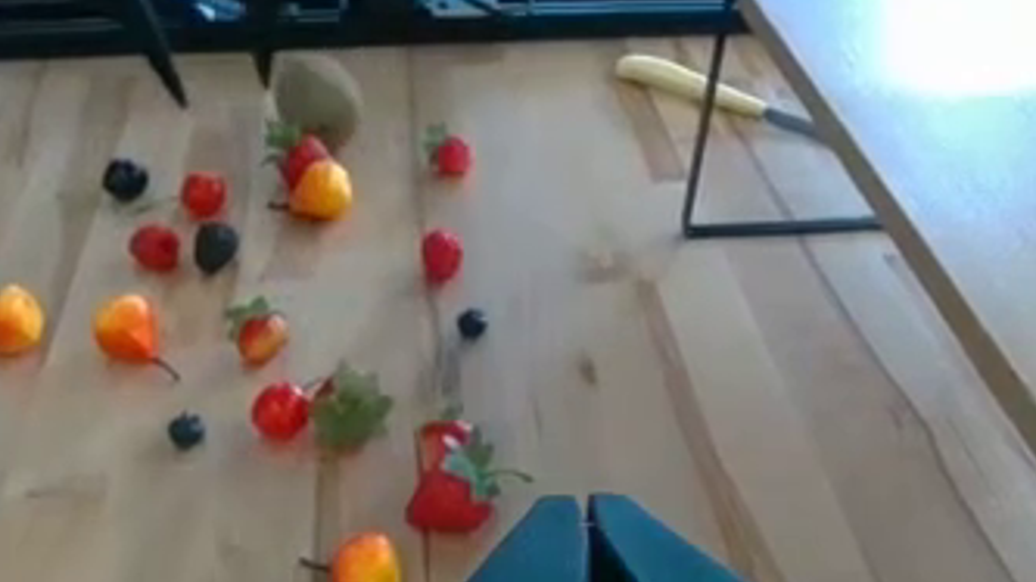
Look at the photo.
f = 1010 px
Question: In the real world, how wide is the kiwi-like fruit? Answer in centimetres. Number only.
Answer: 5.9

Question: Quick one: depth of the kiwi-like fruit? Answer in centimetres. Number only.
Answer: 60.9

